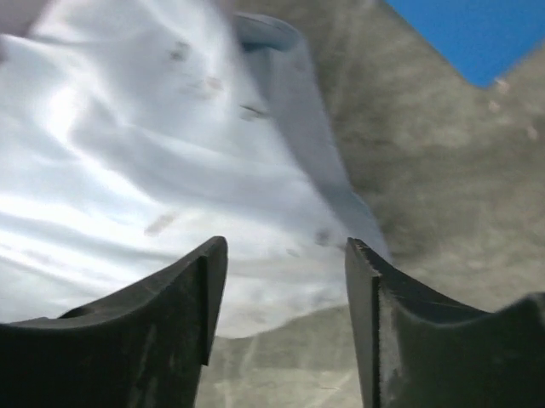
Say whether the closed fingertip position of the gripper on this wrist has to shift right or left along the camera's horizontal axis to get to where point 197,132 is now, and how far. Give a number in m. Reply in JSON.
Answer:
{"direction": "left", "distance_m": 0.047}

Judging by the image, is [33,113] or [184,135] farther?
[33,113]

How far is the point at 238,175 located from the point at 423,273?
0.150 m

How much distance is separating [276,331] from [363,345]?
21.8 centimetres

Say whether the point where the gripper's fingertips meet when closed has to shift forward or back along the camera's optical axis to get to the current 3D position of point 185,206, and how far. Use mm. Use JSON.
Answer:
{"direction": "forward", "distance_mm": 53}

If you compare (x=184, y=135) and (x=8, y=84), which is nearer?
(x=184, y=135)

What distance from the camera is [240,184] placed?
0.664ft

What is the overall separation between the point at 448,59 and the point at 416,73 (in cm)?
2.5

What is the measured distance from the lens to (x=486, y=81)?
25.1 centimetres

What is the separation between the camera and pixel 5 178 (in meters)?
0.255

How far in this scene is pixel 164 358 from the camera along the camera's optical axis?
0.277 feet

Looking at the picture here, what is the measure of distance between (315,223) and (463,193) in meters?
0.127

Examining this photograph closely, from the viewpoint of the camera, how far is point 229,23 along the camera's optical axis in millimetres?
223

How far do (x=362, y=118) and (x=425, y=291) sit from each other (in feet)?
0.789

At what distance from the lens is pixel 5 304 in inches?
9.71

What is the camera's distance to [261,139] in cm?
20.3

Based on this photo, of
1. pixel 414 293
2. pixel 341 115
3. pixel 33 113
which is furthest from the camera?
pixel 341 115

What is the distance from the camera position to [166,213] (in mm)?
200

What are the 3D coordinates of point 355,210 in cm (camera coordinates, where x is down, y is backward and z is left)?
(0.5, -28.1, -6.4)

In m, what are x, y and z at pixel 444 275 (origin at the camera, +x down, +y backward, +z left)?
(0.050, -0.246, -0.119)

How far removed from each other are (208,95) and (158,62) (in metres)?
0.044

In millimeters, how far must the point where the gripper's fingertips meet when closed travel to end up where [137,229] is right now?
100

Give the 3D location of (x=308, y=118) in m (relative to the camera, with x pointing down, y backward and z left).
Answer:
(-0.075, -0.323, -0.032)

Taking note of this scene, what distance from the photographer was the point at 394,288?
0.087 meters

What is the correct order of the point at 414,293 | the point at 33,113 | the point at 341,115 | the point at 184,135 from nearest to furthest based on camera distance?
the point at 414,293
the point at 184,135
the point at 33,113
the point at 341,115

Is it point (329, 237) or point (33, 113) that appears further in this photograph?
point (33, 113)

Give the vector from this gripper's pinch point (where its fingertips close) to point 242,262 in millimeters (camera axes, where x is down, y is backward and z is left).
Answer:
(13, -49, 21)
